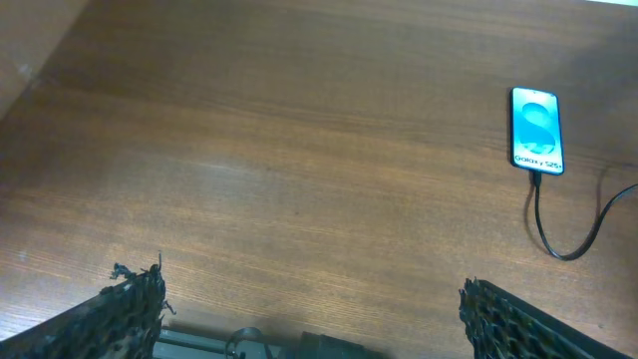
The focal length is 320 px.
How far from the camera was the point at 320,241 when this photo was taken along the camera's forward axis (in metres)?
0.434

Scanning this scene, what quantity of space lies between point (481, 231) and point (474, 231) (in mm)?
11

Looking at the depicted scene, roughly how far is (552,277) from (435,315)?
172mm

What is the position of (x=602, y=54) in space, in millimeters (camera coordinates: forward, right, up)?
(609, 538, 239)

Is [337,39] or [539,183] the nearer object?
[539,183]

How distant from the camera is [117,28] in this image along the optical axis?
0.597m

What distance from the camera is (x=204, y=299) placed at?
15.62 inches

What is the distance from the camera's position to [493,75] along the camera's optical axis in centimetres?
57.7

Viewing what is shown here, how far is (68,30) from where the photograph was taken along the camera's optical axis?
590 millimetres

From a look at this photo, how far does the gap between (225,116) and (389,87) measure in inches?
10.97

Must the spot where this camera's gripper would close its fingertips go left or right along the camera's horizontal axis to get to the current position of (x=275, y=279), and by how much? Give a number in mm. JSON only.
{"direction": "left", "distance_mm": 55}

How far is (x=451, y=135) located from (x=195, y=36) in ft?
1.595

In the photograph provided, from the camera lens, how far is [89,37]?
58.4 centimetres

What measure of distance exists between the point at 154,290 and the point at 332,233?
357mm

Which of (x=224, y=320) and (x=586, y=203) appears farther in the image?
(x=586, y=203)

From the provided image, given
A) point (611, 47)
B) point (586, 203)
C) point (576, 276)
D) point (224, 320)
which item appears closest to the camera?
point (224, 320)

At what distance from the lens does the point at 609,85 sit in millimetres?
575

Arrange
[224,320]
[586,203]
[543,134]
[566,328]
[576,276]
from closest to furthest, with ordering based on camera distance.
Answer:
[566,328]
[224,320]
[576,276]
[586,203]
[543,134]

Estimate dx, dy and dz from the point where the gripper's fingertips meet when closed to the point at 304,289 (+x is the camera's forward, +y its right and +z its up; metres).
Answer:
(0.311, -0.018, -0.104)

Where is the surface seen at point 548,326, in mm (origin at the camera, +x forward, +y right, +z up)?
(66, 47, -30)

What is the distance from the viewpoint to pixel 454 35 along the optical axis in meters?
0.620

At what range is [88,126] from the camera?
1.644 ft

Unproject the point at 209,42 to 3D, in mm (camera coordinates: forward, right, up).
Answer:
(588, -201, 251)

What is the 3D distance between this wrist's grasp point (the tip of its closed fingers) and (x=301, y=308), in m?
0.327

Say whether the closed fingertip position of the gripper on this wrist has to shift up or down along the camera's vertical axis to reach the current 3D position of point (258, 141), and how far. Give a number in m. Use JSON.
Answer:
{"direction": "up", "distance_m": 0.093}

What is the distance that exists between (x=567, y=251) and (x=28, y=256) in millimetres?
715
